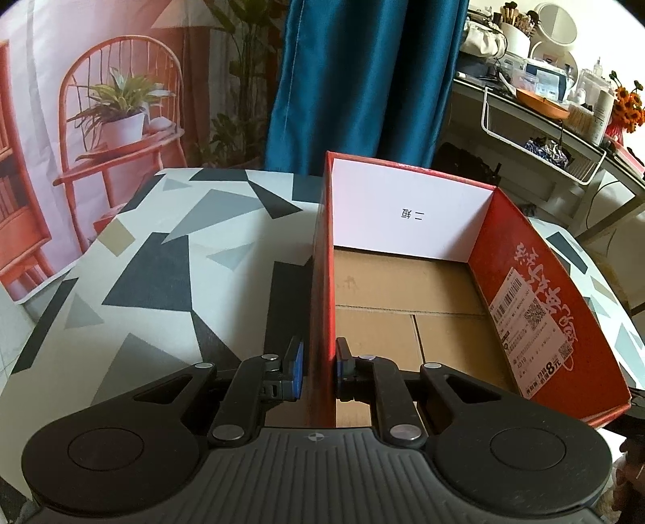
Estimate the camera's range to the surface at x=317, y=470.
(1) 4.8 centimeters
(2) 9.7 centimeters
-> 1
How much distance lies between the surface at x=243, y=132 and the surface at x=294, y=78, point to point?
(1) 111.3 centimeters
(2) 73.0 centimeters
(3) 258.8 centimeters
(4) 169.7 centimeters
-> 2
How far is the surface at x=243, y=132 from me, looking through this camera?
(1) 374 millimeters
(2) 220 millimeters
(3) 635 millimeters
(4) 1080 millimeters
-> 4
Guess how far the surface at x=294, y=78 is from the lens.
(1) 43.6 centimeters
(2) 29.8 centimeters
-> 1
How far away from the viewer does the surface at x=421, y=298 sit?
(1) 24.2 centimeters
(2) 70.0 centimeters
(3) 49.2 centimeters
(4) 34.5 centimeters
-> 4
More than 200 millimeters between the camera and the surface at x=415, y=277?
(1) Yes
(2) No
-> 1
